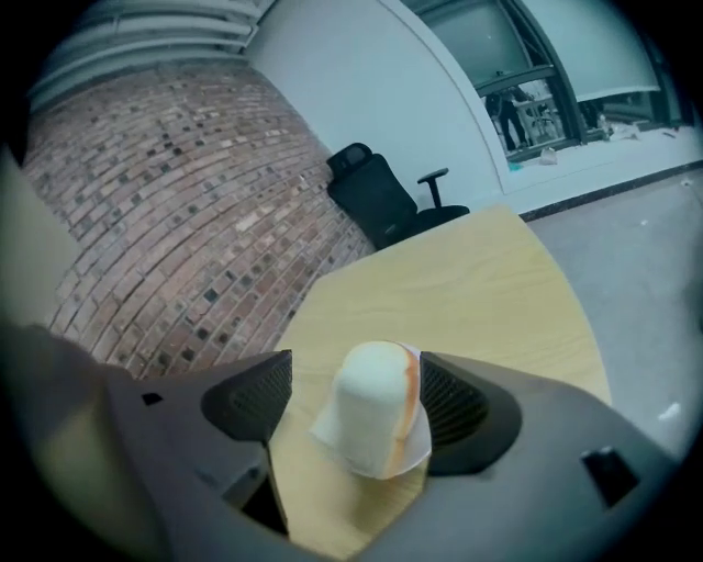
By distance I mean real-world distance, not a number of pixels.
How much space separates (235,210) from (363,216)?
0.778 m

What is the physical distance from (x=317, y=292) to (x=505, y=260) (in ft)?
1.576

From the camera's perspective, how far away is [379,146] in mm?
1065

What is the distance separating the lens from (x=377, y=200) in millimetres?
1104

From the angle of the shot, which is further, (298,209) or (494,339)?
(298,209)

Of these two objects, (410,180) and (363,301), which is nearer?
(363,301)

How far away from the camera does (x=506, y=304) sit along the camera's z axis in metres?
0.144

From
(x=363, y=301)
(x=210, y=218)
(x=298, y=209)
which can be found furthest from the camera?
(x=298, y=209)

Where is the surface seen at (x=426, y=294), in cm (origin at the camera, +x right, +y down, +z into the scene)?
(11.1, 2.6, 23.7)

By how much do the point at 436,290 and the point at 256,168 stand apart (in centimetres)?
97.0

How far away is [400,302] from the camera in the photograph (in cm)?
26.3

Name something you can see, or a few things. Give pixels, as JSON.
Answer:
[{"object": "plate", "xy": [417, 458]}]

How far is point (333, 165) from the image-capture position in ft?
3.272

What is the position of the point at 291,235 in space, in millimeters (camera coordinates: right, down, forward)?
(-308, -212, 787)

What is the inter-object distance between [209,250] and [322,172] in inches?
36.71

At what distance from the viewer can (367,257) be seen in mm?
473

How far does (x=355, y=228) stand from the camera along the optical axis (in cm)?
120.6

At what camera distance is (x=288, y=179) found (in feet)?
2.748
